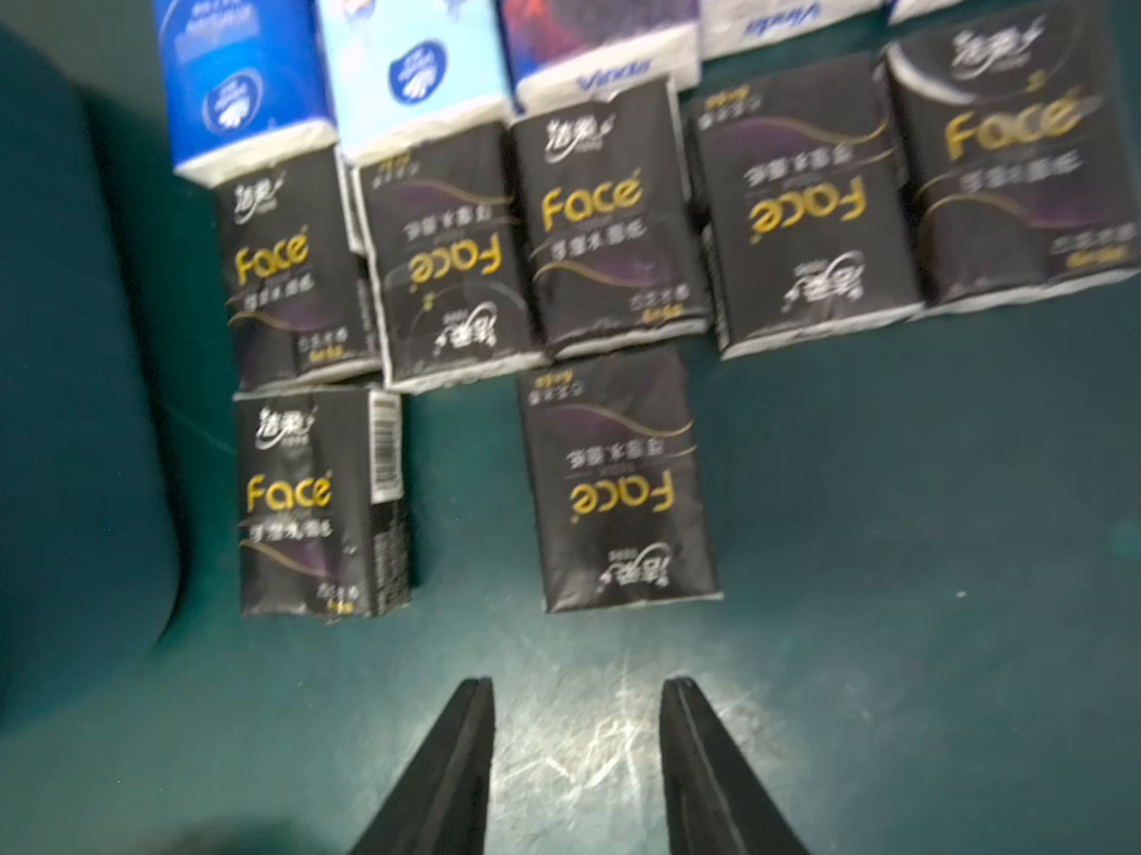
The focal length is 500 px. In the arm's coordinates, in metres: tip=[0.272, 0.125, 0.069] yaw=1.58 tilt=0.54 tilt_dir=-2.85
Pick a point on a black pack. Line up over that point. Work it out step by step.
Black pack: at (625, 550)
Where the gripper would land: (590, 622)
Offset right in the image: about 0.012 m
Offset up in the image: about 0.025 m
Image right, in the arm's axes = (cos(yaw), sin(yaw)) = (cos(1.58), sin(1.58)) = (-0.009, 1.000)
Image up, in the arm's axes = (-sin(yaw), cos(yaw)) = (-1.000, -0.009)
Move = offset right * image right + offset up * image up = 0.012 * (-0.009, 1.000) + 0.025 * (-1.000, -0.009) = (-0.025, 0.012) m
Target = tip + move = (0.272, 0.125) + (-0.025, 0.012) = (0.247, 0.137) m
Distance to move = sqrt((-0.025)^2 + 0.012^2) = 0.028 m
Lined up to begin with (within 0.02 m)? 0.028 >= 0.02, so no
